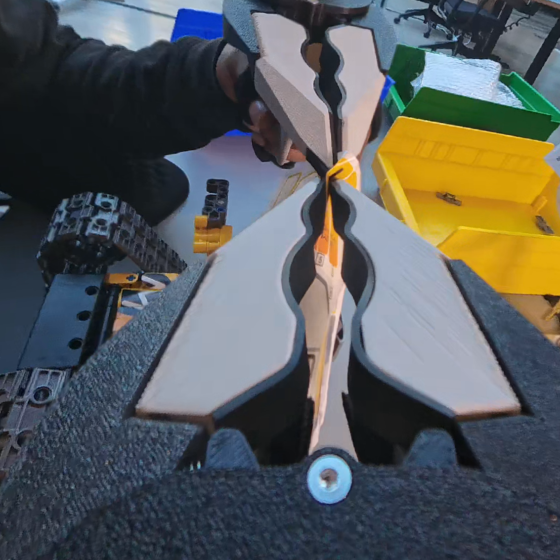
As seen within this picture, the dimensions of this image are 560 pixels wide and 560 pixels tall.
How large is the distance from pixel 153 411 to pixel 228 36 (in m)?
0.18

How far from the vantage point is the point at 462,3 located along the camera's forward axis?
2.79 meters

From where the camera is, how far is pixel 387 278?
8.8cm

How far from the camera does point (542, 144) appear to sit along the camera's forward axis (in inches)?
19.38

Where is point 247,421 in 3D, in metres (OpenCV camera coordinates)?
(-0.005, 0.022, 0.072)

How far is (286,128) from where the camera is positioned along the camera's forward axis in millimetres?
158

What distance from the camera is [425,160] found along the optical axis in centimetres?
50.8

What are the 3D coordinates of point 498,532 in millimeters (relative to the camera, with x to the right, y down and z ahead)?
(26, 29, 49)

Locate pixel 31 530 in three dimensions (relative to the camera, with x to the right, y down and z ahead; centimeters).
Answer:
(-3.0, 3.0, 6.0)

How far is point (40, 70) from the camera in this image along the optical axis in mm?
331

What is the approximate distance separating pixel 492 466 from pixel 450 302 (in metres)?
0.03

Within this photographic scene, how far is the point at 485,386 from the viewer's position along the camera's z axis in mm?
66

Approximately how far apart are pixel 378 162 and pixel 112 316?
1.230ft

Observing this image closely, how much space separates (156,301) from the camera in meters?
0.09

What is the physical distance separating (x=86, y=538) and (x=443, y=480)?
1.70 inches

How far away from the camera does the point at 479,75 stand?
63.5 centimetres
